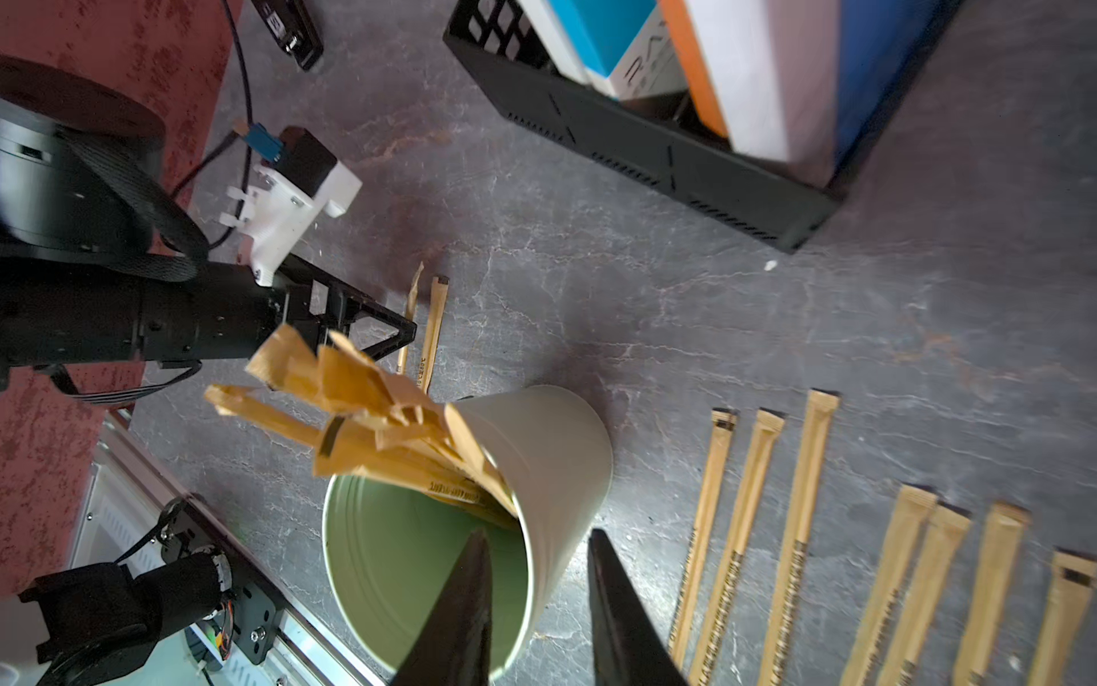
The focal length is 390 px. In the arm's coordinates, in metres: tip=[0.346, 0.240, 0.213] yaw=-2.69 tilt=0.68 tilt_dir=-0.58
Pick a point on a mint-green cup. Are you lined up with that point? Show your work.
Mint-green cup: pixel (394, 537)
Where the gripper would land if lowered straight down: (647, 441)
Gap right in the picture ≈ -0.120 m
Gap up in the picture ≈ -0.039 m
Picture right, in the arm's axes = (cos(yaw), sin(yaw)) = (cos(-2.69), sin(-2.69)) = (-0.900, -0.436)
Picture up, in the arm's axes = (-sin(yaw), cos(yaw)) = (0.436, -0.900)
Move = gap right * picture right + gap up * picture up = -0.120 * (-0.900, -0.436) + (-0.039) * (0.436, -0.900) = (0.091, 0.087) m
Goal = tip + move = (0.346, 0.240) + (0.091, 0.087) = (0.437, 0.327) m
Length of the move = sqrt(0.091^2 + 0.087^2) = 0.126 m
Lined up (within 0.02 m)? 0.126 >= 0.02, so no
